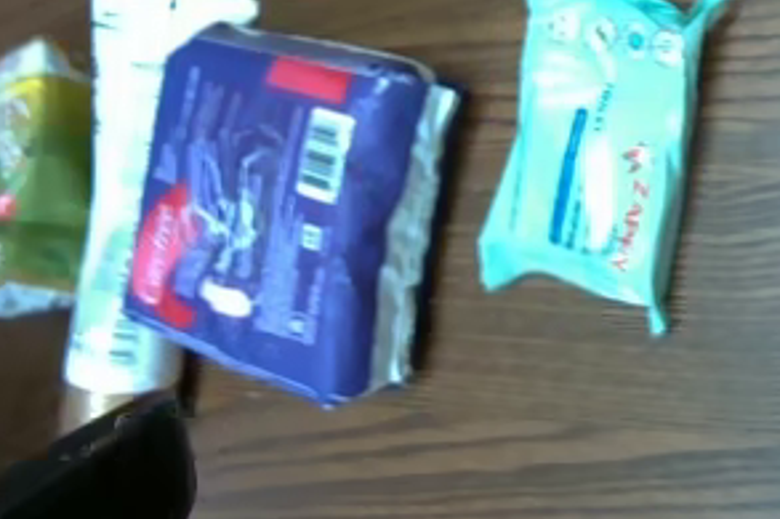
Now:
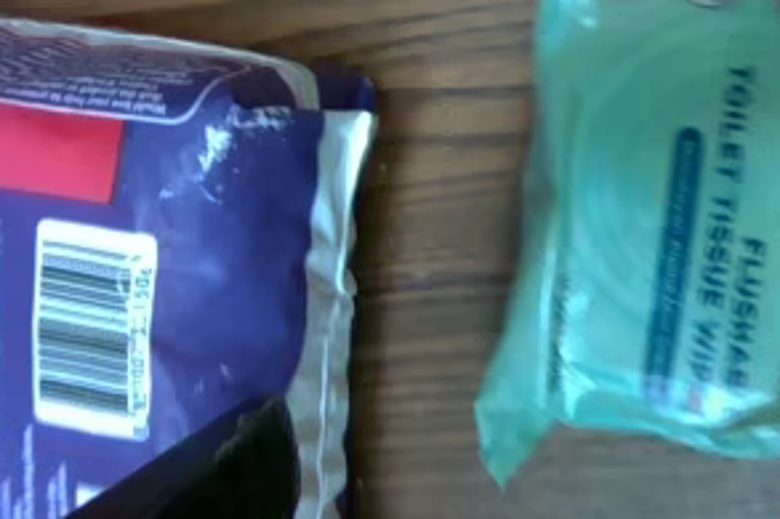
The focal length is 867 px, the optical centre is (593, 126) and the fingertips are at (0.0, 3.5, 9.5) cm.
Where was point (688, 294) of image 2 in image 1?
[572, 187]
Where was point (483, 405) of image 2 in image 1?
[482, 240]
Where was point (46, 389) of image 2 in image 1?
[303, 178]
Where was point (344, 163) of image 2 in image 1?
[437, 110]
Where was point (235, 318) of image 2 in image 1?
[378, 162]
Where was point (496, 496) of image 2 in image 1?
[491, 317]
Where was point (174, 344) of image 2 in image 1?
[353, 166]
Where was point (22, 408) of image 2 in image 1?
[293, 185]
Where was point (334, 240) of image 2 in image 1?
[428, 145]
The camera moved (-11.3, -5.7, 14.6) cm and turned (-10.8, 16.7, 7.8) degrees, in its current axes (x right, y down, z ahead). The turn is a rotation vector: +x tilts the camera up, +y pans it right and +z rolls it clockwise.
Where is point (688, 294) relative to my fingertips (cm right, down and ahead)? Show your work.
Match in image 1: (572, 187)
Lens distortion: small
Corrected for the turn = (572, 187) rotated by (10.8, -16.7, -7.8) degrees = (307, 42)
Shift in x = 307 − 688 = -381 px
Pixels from centre = 307 − 593 = -286 px
Depth = (focal length × move right − pixels from centre × move ahead) ÷ shift = (867 × (-11.3) − (-286) × 14.6) ÷ (-381) = (-9797.1 − (-4175.6)) ÷ (-381) = -5621.5 ÷ (-381) = 14.8 cm
Right of the camera = (x − centre x) × depth ÷ focal length = (688 − 593) × 14.8 ÷ 867 = 1.6 cm
Down from the camera = (y − centre y) × depth ÷ focal length = (294 − 126) × 14.8 ÷ 867 = 2.9 cm
From the fingertips = (right, down, depth) − fingertips = (1.6, 2.9, 14.8) − (0.0, 3.5, 9.5) = (1.6, -0.6, 5.3) cm
Between the fingers? no
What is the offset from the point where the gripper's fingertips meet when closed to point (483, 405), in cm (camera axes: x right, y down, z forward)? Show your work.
Match in image 1: (482, 240)
Lens distortion: small
Corrected for the turn = (482, 240) rotated by (10.8, -16.7, -7.8) degrees = (216, 111)
Shift in y = 111 − 405 = -294 px
Pixels from centre = 111 − 126 = -15 px
Depth = (focal length × move down − pixels from centre × move ahead) ÷ shift = (867 × (-5.7) − (-15) × 14.6) ÷ (-294) = (-4941.9 − (-219)) ÷ (-294) = -4722.9 ÷ (-294) = 16.1 cm
Right of the camera = (x − centre x) × depth ÷ focal length = (483 − 593) × 16.1 ÷ 867 = -2.0 cm
Down from the camera = (y − centre y) × depth ÷ focal length = (405 − 126) × 16.1 ÷ 867 = 5.2 cm
From the fingertips = (right, down, depth) − fingertips = (-2.0, 5.2, 16.1) − (0.0, 3.5, 9.5) = (-2.0, 1.7, 6.6) cm
Between the fingers? no
